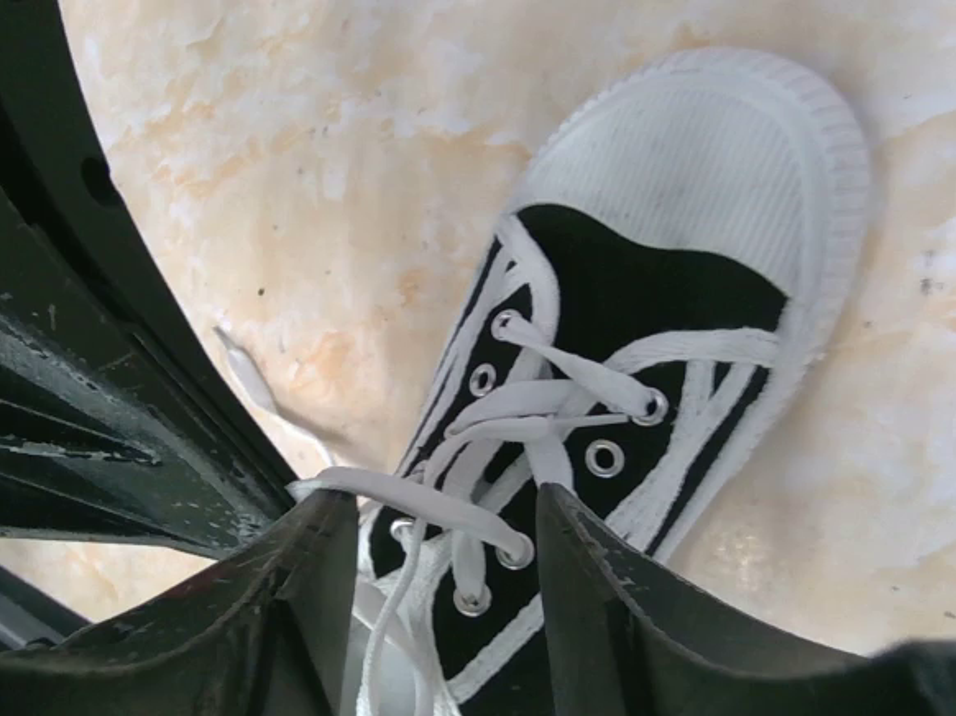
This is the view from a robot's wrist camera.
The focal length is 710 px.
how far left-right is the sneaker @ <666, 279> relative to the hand right: 5.2 cm
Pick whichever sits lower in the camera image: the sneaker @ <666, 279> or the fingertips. the fingertips
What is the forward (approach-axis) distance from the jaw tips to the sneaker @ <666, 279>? 4.6 cm
